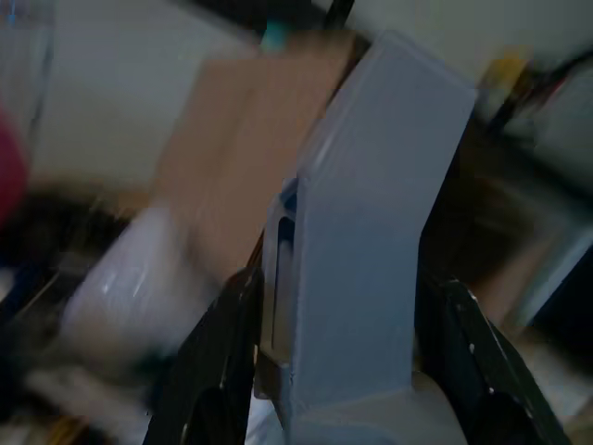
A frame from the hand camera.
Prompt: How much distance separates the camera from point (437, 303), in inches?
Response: 3.2 in

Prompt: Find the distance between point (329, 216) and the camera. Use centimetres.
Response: 7.6 cm

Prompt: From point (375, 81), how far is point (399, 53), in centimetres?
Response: 0.9 cm

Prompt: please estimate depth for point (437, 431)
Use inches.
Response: 2.8 in

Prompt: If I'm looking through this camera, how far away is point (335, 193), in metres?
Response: 0.076 m

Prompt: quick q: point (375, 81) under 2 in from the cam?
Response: no

